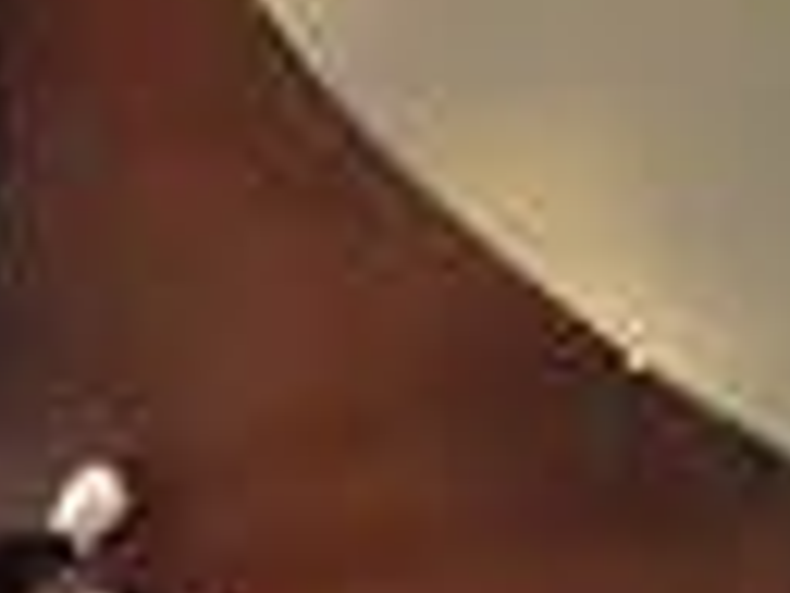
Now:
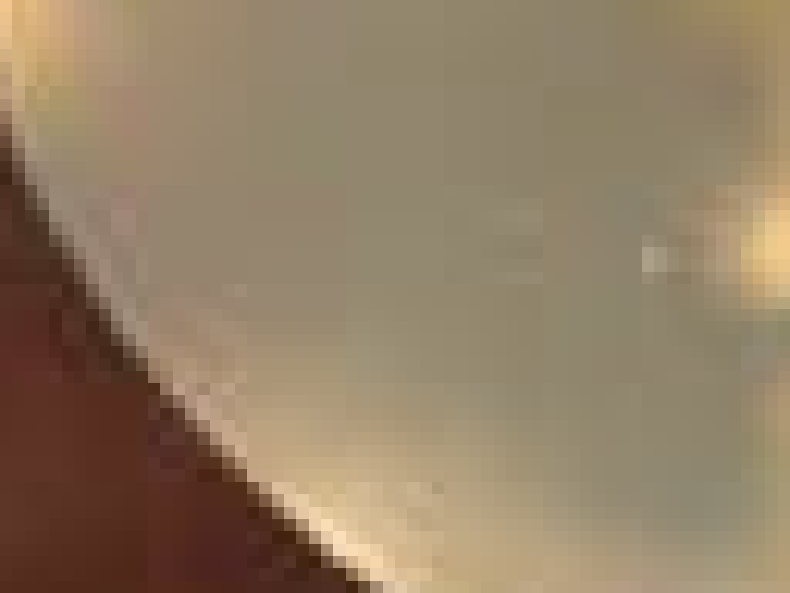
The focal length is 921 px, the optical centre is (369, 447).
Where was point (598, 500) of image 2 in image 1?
out of view
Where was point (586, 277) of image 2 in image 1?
out of view
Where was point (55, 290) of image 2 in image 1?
[275, 145]
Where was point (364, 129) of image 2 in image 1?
out of view
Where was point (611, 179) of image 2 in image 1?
out of view
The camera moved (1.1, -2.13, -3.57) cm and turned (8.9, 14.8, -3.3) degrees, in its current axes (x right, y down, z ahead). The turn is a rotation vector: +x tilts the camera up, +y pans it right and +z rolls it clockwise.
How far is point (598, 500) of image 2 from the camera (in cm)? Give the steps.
In image 1: out of view, so can't triangulate
Depth by eye ≈ 33.1 cm
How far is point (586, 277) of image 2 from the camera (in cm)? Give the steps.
In image 1: out of view, so can't triangulate
Depth by eye ≈ 31.6 cm
